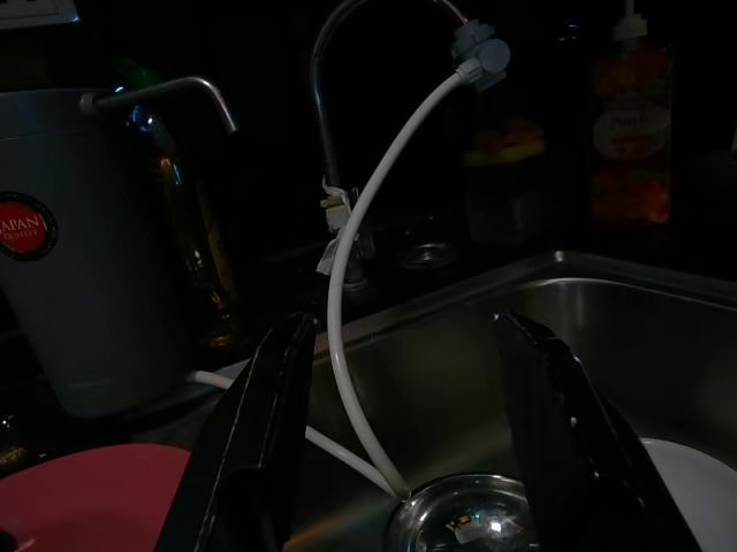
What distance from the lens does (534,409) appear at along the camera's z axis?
84 mm

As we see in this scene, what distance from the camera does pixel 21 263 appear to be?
306mm

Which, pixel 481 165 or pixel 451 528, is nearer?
pixel 451 528

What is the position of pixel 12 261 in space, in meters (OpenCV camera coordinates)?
(-0.238, -0.007, 0.305)

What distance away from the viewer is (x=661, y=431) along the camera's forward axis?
465mm

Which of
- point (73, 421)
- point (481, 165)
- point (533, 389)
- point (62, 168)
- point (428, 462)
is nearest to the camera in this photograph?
point (533, 389)

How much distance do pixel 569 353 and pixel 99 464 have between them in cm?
29.1

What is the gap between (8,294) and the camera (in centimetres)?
32.3

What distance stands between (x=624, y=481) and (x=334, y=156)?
0.432 meters

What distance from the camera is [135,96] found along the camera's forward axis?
295 millimetres

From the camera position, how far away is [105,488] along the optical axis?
26.5cm

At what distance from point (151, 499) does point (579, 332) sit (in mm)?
431

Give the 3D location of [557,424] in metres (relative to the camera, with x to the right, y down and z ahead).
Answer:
(0.029, 0.024, 0.074)

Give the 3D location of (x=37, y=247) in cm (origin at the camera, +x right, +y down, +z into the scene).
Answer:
(-22.0, -1.6, 30.3)

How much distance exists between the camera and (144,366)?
35.4 cm

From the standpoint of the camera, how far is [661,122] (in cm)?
49.7

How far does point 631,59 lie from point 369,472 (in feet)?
1.601

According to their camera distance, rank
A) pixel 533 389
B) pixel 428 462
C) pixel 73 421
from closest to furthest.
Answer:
pixel 533 389
pixel 73 421
pixel 428 462

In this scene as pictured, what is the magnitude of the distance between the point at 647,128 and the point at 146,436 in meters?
0.570

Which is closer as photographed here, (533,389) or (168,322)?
(533,389)

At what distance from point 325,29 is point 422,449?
410 millimetres

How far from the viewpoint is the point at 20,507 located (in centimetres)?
26.0

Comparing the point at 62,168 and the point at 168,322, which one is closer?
the point at 62,168
